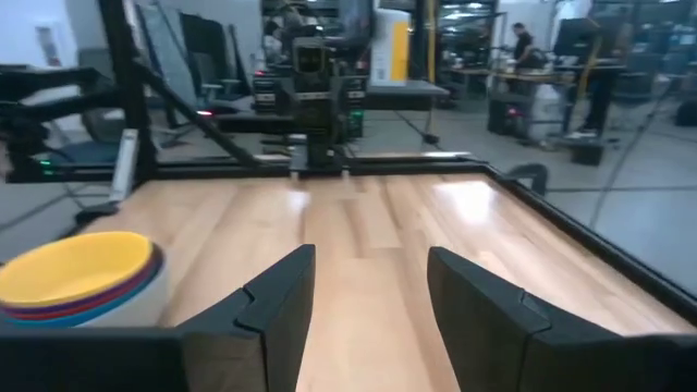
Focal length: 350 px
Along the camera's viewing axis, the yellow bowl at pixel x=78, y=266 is 0.360 metres out.
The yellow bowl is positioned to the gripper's left.
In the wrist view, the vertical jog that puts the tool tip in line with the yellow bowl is 0.137 metres down.
